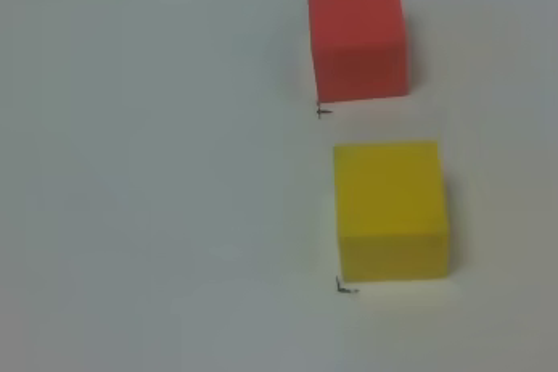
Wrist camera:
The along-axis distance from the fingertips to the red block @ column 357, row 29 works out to 0.29 metres.
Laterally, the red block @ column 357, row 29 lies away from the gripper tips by 0.05 metres right.
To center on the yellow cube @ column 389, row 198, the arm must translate right.
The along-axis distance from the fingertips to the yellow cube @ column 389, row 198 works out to 0.22 metres.
